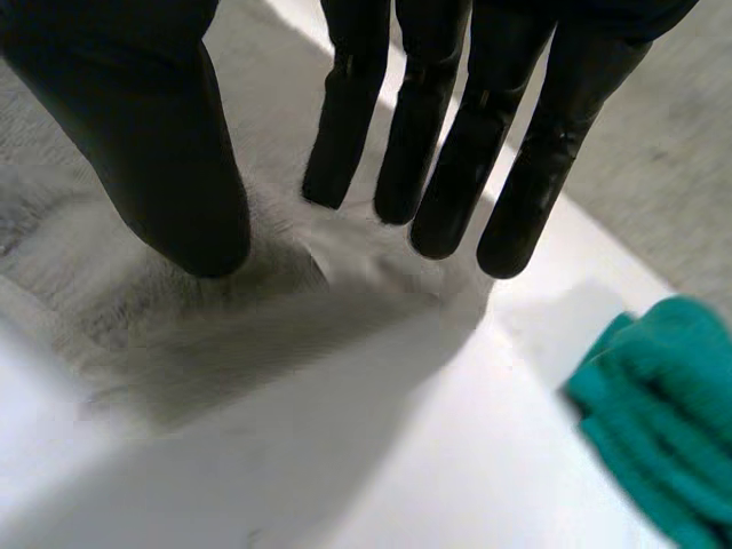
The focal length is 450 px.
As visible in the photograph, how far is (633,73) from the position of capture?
1.753 ft

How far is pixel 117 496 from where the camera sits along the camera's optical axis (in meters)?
0.129

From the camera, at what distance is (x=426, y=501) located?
0.179 metres

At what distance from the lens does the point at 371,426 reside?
0.625ft

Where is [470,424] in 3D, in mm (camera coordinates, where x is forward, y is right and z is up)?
(221, 53, -76)

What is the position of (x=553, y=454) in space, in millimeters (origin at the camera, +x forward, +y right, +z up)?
(237, 101, -97)

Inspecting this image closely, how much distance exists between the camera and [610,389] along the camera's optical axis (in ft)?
0.812

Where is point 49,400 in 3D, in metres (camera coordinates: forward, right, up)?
(0.136, -0.095, -0.040)

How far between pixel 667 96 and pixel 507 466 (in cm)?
51.7

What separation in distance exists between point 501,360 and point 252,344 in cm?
15.4

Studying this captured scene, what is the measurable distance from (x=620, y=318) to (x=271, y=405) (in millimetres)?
336

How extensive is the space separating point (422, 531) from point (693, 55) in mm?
588

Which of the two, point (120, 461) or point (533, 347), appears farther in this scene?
point (533, 347)

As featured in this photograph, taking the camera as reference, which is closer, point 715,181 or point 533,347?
point 533,347

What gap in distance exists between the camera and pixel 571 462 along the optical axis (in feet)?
0.785

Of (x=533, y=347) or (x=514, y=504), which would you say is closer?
(x=514, y=504)

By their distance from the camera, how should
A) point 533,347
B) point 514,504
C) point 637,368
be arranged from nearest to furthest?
point 514,504
point 637,368
point 533,347

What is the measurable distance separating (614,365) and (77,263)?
0.267 metres

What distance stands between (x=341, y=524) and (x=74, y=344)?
11.0 centimetres

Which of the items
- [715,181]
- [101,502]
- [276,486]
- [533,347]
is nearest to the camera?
[101,502]

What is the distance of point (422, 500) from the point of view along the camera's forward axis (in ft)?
0.586

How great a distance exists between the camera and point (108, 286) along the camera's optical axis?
0.562ft

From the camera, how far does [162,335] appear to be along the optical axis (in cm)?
17.1
